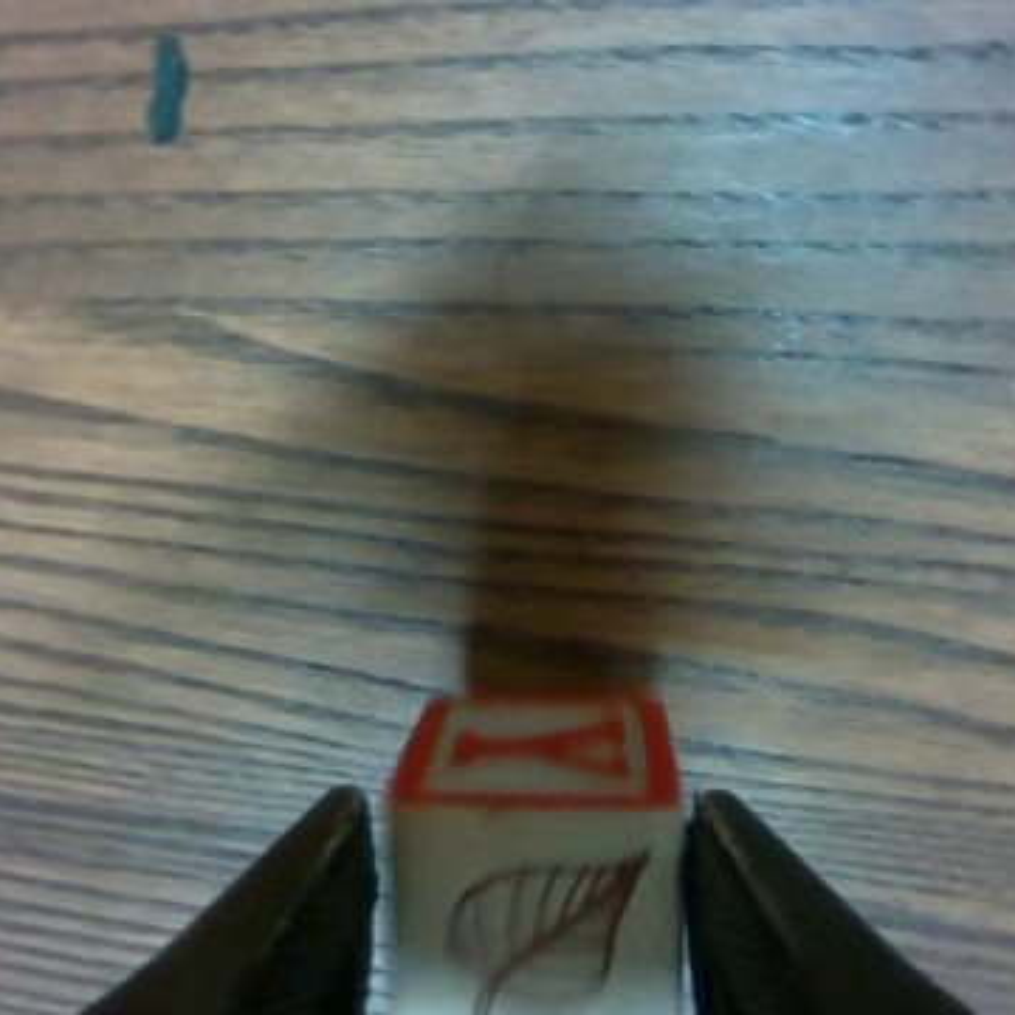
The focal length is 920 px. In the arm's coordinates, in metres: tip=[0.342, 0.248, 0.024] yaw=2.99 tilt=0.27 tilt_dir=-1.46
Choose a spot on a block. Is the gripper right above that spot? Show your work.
Block: pixel (537, 793)
Spot straight below the gripper: (523, 839)
Offset right in the picture ≈ 0.002 m
Offset up in the picture ≈ 0.008 m
Picture right, in the arm's axes = (cos(yaw), sin(yaw)) = (cos(2.99), sin(2.99)) = (-0.989, 0.151)
Picture up, in the arm's axes = (-sin(yaw), cos(yaw)) = (-0.151, -0.989)
Move = offset right × picture right + offset up × picture up = 0.002 × (-0.989, 0.151) + 0.008 × (-0.151, -0.989) = (-0.003, -0.008) m
Target = tip + move = (0.342, 0.248) + (-0.003, -0.008) = (0.339, 0.240) m
Length of the move = √((-0.003)² + (-0.008)²) = 0.009 m
Lined up (within 0.02 m)? 0.009 < 0.02, so yes
